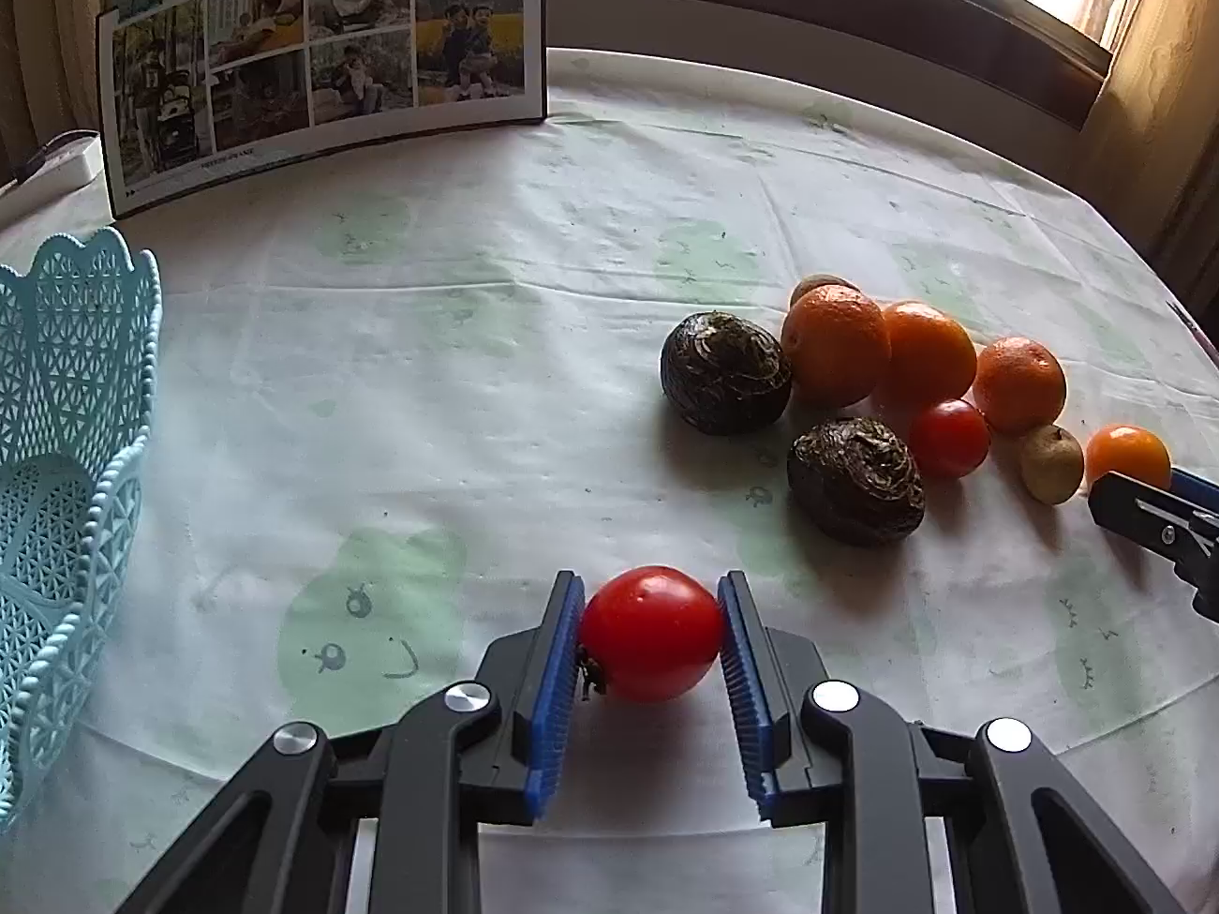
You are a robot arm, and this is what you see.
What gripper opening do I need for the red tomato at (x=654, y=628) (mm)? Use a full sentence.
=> In reality, the red tomato at (x=654, y=628) is 26 mm wide.
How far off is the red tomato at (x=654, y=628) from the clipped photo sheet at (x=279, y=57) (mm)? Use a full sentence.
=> Between the clipped photo sheet at (x=279, y=57) and the red tomato at (x=654, y=628), the distance is 363 mm.
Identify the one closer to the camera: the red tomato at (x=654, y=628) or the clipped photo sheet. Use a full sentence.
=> Looking at the red tomato at (x=654, y=628) and the clipped photo sheet, the camera sits closer to the red tomato.
